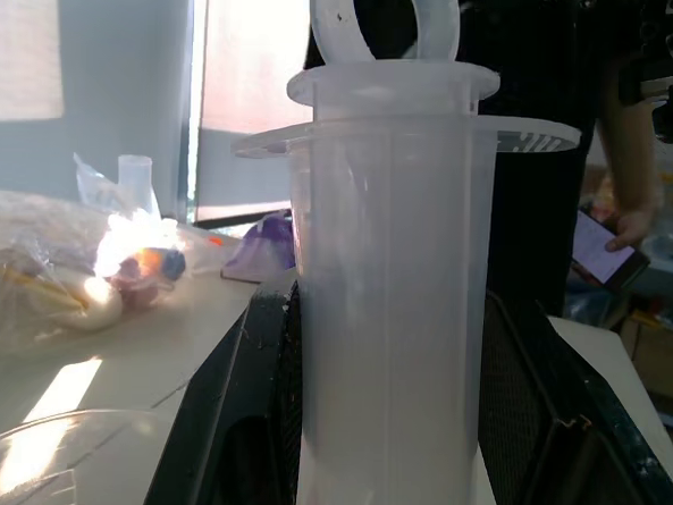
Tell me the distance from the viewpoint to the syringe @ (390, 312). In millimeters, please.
75
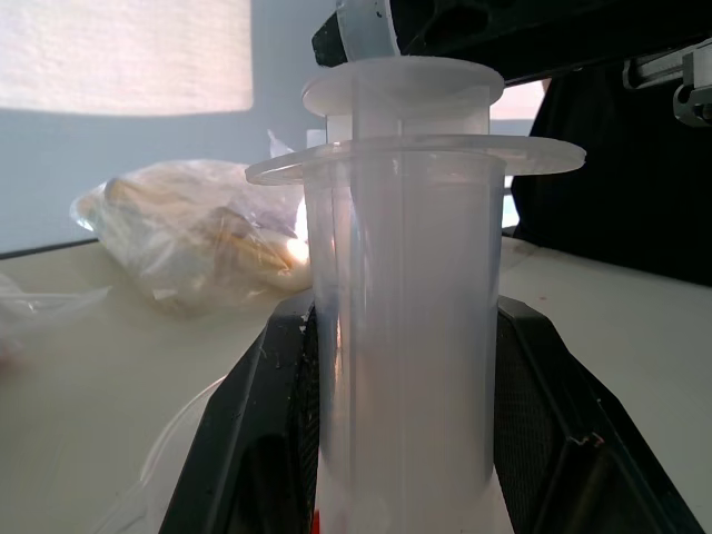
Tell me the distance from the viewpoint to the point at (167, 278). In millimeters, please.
368
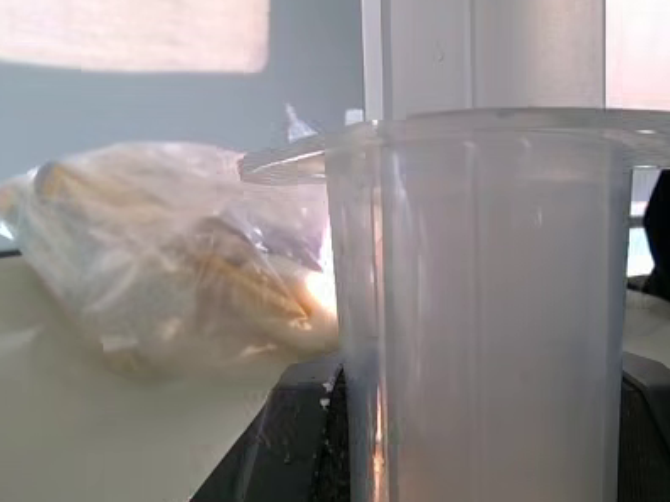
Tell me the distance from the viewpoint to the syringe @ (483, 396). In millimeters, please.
71
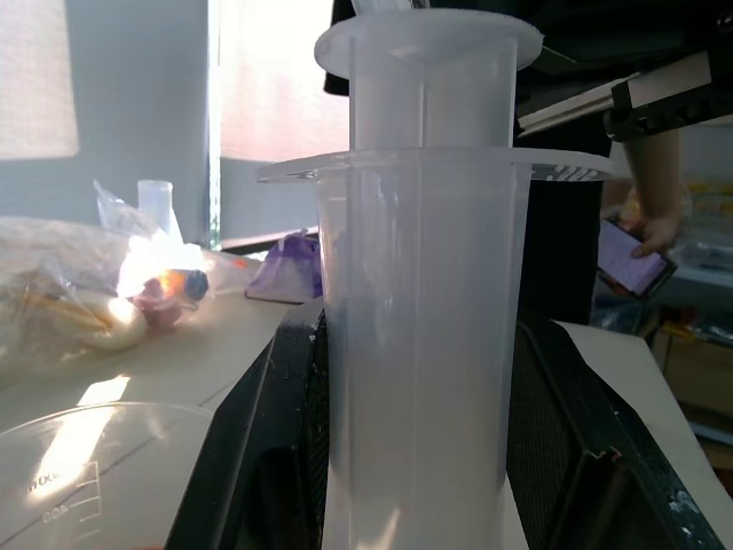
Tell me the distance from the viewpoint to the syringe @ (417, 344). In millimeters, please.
75
